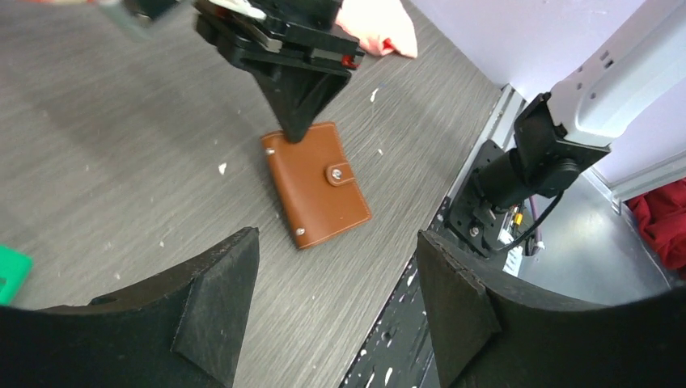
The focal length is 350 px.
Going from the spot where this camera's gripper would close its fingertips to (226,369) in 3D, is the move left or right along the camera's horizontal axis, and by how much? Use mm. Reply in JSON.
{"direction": "left", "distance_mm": 34}

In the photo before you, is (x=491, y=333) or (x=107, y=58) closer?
(x=491, y=333)

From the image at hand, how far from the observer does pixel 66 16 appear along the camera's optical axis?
29.9 centimetres

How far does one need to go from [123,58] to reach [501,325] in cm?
36.0

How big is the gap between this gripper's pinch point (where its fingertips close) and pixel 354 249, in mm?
187

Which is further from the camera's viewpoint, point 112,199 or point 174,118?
point 174,118

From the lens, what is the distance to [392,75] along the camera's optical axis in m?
0.494

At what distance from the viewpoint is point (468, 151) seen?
1.643ft

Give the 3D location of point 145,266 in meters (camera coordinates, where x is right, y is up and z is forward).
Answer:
(-0.139, -0.049, 0.244)

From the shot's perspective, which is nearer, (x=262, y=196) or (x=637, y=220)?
(x=262, y=196)

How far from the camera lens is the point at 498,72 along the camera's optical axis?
0.663m

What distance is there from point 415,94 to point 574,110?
8.67 inches

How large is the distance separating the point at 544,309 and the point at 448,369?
0.057 m

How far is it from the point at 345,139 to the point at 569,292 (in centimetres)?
36.2

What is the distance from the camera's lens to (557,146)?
341 mm

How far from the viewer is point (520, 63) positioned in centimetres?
63.5

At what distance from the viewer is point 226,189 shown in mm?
298

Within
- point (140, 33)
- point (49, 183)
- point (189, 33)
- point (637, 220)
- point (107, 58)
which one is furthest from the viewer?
point (637, 220)

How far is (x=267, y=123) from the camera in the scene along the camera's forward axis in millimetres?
352

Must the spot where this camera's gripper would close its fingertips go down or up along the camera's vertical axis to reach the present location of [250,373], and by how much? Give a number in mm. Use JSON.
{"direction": "down", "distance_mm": 107}

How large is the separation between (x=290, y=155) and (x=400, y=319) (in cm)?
18.1

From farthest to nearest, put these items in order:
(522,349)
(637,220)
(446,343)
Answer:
(637,220) > (446,343) > (522,349)

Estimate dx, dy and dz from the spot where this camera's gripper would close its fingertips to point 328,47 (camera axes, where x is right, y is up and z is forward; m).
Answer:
(-0.006, 0.113, 0.073)

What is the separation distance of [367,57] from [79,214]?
1.270 feet

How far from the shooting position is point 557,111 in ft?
1.116

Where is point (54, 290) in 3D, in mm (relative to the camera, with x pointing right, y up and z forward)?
(-179, -59, 214)

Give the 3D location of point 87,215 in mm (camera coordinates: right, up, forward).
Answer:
(-177, -13, 241)
